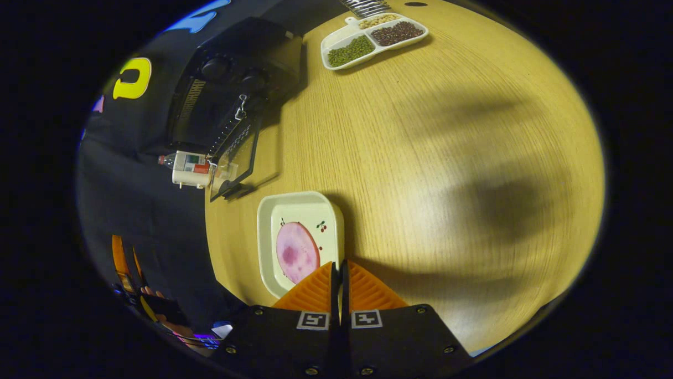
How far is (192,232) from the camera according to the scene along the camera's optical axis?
87.2 centimetres

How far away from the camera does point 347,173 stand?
16.5 centimetres

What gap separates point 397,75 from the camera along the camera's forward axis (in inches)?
5.30

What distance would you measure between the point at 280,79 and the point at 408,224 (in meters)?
0.251

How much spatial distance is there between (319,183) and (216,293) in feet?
4.127

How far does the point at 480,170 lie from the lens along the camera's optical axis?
0.092m

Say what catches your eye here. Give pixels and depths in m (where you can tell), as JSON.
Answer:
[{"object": "electric oven", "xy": [231, 92]}, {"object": "plate", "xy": [305, 211], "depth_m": 0.181}, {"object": "table", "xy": [425, 153], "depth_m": 0.120}]

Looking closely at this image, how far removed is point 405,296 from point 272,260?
0.561 ft

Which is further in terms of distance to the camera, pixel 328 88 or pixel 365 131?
pixel 328 88

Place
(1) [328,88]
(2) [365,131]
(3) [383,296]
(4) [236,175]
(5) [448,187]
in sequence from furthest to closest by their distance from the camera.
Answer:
(4) [236,175], (1) [328,88], (2) [365,131], (5) [448,187], (3) [383,296]

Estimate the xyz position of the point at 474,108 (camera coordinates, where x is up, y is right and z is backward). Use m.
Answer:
(0.072, 0.107, -0.092)

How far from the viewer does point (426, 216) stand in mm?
116

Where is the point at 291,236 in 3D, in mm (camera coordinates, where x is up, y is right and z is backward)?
(-59, -50, -187)

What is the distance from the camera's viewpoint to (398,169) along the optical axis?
13.4 centimetres

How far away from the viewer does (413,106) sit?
0.126m

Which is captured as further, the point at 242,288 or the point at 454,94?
the point at 242,288

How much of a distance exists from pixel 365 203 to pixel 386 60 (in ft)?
0.588

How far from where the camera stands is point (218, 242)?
0.477m
